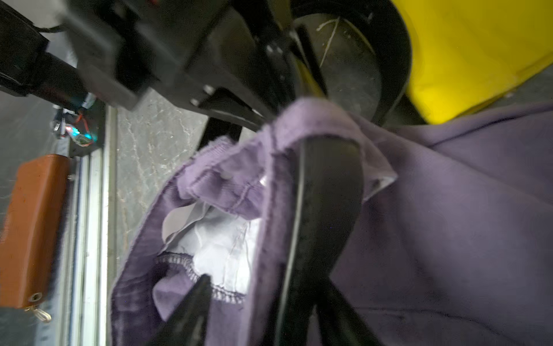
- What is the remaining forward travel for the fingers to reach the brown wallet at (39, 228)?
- 5.5 in
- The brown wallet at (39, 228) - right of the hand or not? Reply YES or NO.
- NO
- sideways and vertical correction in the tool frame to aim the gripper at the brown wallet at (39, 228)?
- left 12.3 in, down 3.7 in
